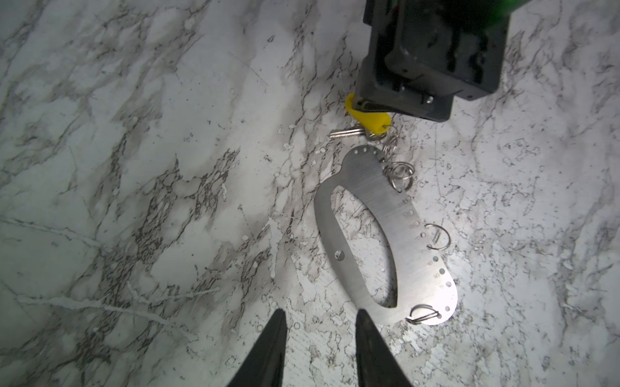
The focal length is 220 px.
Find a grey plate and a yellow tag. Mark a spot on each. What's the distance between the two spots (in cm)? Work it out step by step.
Grey plate: at (425, 286), depth ≈ 17.5 cm
Yellow tag: at (375, 121), depth ≈ 19.1 cm
Offset across the image ≈ 13.5 cm
Depth offset = 19.1 - 17.5 = 1.6 cm
Distance = sqrt(offset across the image^2 + depth offset^2) = sqrt(13.5^2 + 1.6^2) = 13.6 cm
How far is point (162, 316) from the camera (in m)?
0.18
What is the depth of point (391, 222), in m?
0.19
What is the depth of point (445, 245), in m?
0.19
